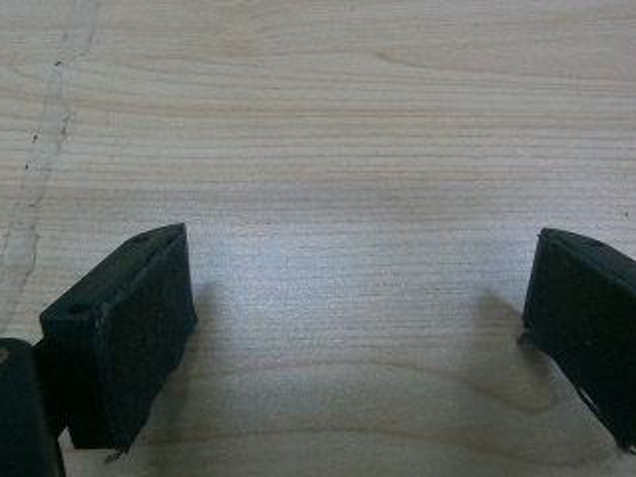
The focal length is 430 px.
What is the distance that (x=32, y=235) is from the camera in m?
0.149

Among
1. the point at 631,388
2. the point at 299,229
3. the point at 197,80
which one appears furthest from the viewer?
the point at 197,80

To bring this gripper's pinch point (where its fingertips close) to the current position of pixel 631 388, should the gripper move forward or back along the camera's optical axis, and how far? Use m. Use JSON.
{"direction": "back", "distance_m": 0.038}

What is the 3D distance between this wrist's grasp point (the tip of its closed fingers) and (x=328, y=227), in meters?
0.040

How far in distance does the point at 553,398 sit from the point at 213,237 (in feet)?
0.394

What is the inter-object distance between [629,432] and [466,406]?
0.057 meters

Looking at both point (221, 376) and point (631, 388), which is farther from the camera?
point (221, 376)

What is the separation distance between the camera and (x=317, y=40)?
0.603 ft

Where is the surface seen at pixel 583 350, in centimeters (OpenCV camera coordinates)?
(5.4, 2.3, 8.8)

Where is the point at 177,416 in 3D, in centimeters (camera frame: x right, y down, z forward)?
(-4.2, 5.3, 12.8)

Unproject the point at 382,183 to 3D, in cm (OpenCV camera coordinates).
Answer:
(2.4, -2.0, 15.8)

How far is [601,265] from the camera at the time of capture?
3.25 inches

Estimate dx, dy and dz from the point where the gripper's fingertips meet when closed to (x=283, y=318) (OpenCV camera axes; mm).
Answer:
(-21, 18, 26)

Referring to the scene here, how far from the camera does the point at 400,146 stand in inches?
6.45

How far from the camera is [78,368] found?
0.218 feet

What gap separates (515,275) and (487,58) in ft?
0.315

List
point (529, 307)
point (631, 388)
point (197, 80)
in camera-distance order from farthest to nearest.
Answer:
point (197, 80), point (529, 307), point (631, 388)

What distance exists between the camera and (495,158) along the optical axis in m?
0.162

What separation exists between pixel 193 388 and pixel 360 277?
0.063m

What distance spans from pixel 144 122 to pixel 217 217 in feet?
0.169

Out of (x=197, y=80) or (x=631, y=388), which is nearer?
(x=631, y=388)

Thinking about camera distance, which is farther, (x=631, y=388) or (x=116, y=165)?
(x=116, y=165)

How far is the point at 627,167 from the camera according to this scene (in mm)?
161

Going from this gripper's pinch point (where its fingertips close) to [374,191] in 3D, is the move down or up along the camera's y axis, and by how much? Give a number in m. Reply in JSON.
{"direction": "up", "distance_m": 0.024}

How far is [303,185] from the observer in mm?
157

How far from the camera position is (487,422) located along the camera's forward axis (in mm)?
128

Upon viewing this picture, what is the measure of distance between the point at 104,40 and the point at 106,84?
0.082 feet
